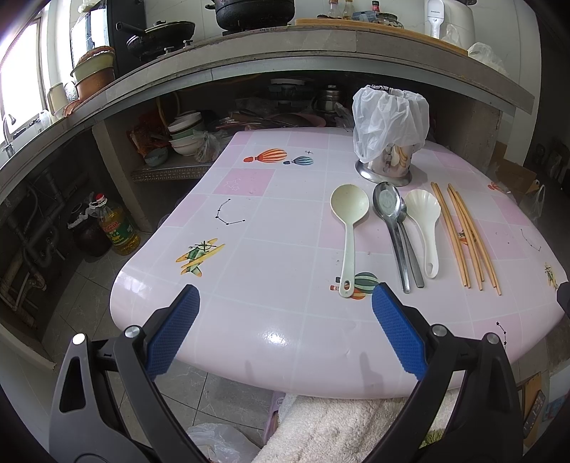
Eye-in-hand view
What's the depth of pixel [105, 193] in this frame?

34.3 in

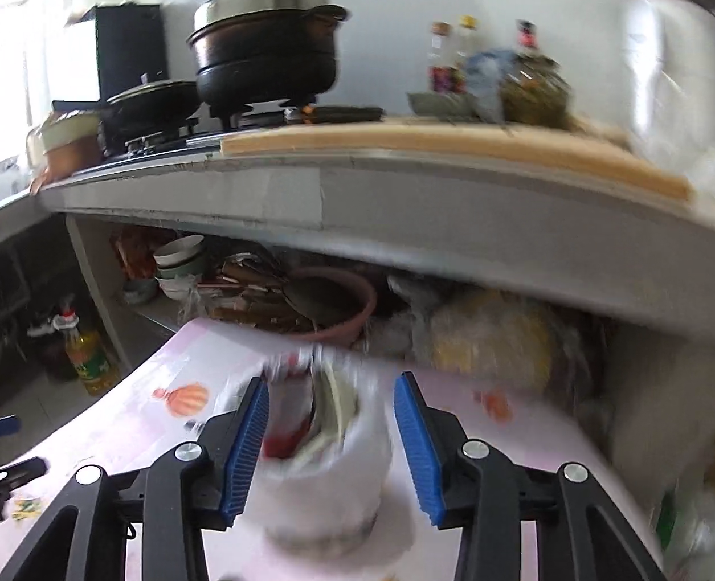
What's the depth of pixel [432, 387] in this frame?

17.3 in

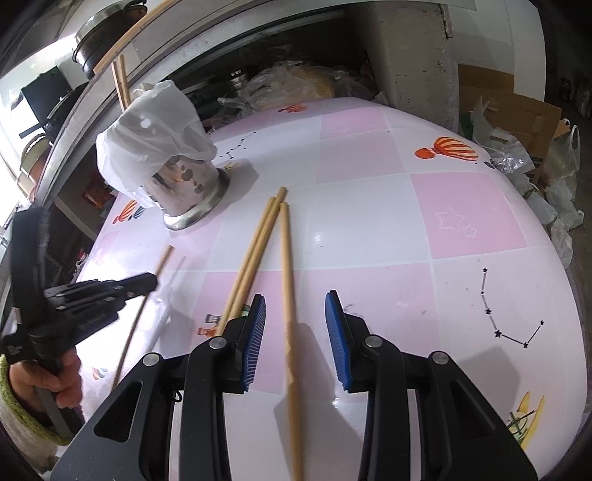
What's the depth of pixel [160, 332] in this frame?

7.3 in

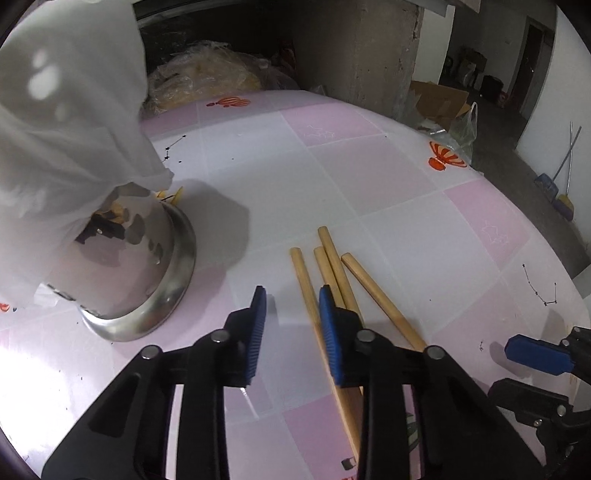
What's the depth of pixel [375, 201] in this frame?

7.0 in

